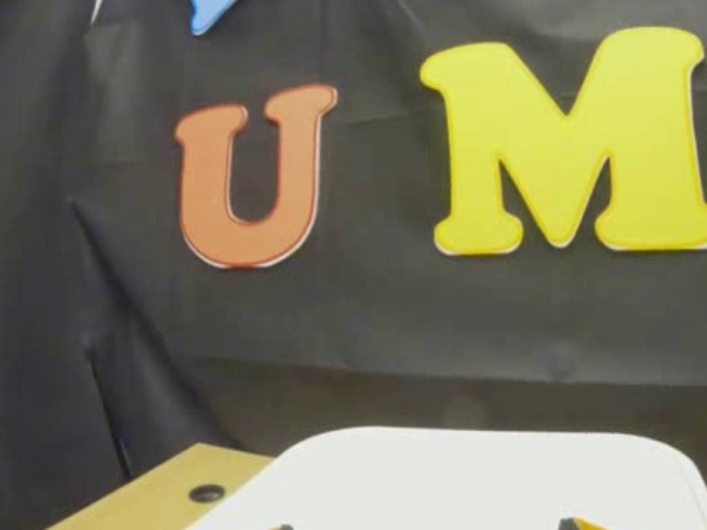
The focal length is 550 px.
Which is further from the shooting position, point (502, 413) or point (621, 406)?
point (502, 413)

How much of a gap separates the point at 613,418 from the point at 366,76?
0.635m

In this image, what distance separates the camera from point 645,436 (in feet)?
1.877

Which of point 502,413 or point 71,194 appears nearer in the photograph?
point 502,413

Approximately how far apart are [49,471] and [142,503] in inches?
17.82

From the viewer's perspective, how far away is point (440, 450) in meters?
0.217

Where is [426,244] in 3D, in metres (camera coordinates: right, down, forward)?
(0.097, -0.031, 0.711)

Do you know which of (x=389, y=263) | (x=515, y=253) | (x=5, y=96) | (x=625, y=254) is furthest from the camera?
(x=5, y=96)

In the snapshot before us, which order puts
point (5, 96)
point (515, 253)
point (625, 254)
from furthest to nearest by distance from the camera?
point (5, 96) → point (515, 253) → point (625, 254)

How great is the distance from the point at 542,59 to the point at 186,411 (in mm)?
945

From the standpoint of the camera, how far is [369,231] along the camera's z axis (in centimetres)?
75.2

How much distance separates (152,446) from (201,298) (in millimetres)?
443

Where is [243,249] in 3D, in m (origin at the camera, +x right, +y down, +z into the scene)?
(-0.181, -0.030, 0.862)

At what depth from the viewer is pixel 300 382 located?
83.4cm

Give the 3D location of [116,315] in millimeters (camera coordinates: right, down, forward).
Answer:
(-500, 109, 1044)

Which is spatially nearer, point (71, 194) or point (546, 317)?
point (546, 317)

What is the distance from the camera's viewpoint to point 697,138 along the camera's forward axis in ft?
1.693

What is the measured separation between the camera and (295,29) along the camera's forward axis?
2.614ft

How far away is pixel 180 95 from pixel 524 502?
3.172ft

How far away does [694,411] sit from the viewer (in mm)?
538

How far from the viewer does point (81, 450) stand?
3.352ft

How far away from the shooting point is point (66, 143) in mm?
1043

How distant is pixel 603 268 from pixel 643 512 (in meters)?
0.492
